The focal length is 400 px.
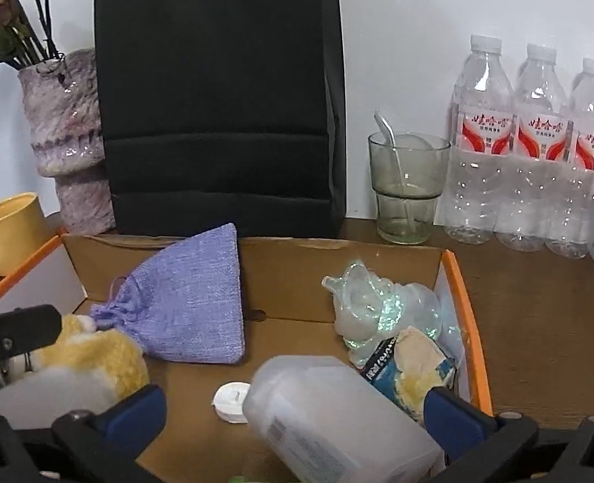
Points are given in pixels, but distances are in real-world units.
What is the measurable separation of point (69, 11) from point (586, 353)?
741mm

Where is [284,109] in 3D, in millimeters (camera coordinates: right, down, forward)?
(-11, -119, 354)

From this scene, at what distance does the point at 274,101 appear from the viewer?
1.158ft

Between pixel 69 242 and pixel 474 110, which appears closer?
pixel 69 242

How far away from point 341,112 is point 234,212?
155mm

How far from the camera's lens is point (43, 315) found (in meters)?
0.153

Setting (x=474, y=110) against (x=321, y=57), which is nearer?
(x=321, y=57)

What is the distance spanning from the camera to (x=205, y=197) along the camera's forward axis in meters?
0.417

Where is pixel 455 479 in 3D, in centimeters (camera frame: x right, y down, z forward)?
(2.9, 4.1, 5.9)

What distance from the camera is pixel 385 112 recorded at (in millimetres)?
446

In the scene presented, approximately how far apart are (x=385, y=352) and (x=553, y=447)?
0.160 meters

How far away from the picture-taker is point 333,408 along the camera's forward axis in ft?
0.573

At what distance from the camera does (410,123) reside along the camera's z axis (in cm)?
44.5

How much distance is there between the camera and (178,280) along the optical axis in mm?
286

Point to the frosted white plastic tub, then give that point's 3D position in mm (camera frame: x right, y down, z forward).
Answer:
(338,427), at (19, 81, 165)

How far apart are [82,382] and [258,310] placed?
161 millimetres

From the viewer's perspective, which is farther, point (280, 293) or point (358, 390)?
point (280, 293)

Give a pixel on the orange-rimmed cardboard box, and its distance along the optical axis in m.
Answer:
(461, 304), 0.217 m

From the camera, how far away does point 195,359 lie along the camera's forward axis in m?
0.272
